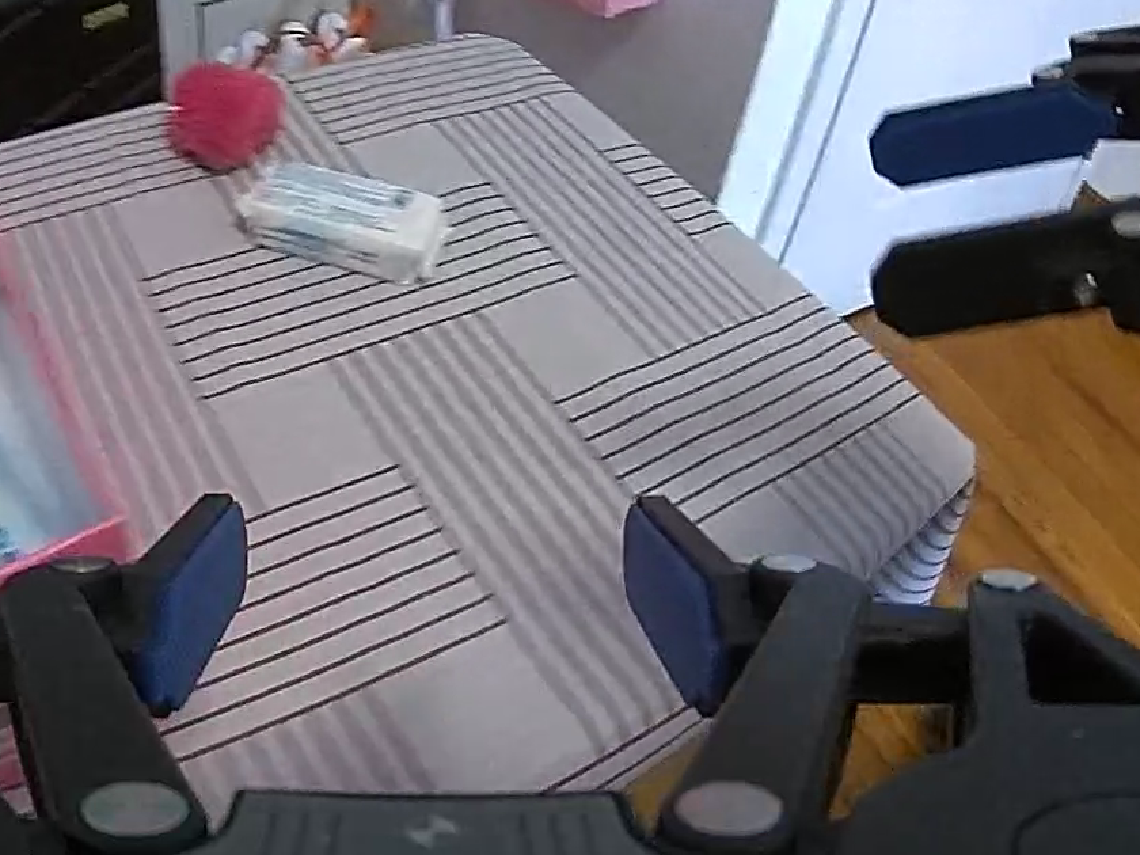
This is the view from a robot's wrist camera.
With 12 o'clock as straight ahead, which is closer to the direction of the red pompom for a viewer in front of the camera looking back at it: 3 o'clock or 9 o'clock? Answer: 3 o'clock
Would a small pan to the left move the red pompom closer to the edge of the picture? Answer: no
